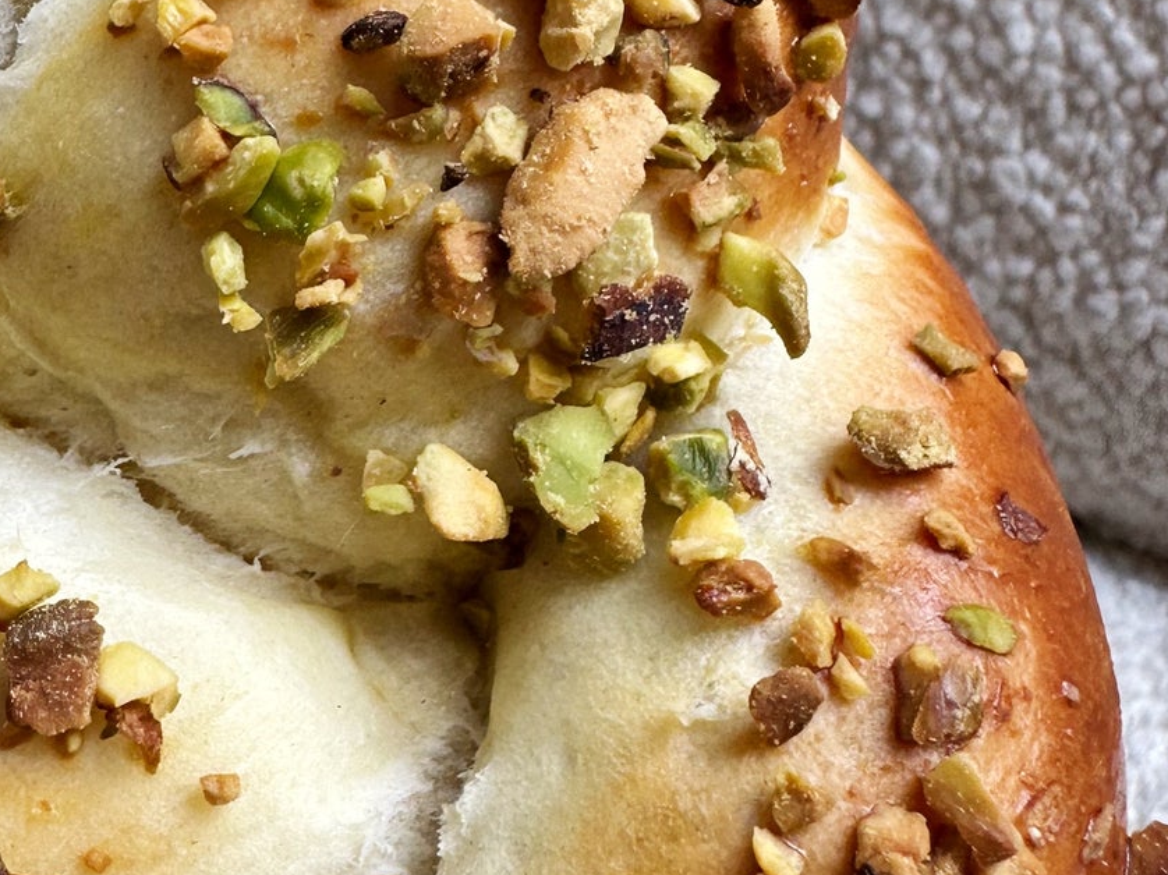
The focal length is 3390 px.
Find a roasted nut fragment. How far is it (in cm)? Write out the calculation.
Location: (577, 181)
Edge pixels: (515, 279), (636, 94)
Size in pixels = sqrt((636 - 515)^2 + (279 - 94)^2) = 221 px
Actual size: about 1.2 cm
Distance from the camera = focal length * actual size / size in pixels = 3390 * 1.2 / 221 = 18.4 cm
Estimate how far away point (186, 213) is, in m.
0.185
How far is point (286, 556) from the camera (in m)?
0.197
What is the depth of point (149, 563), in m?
0.193
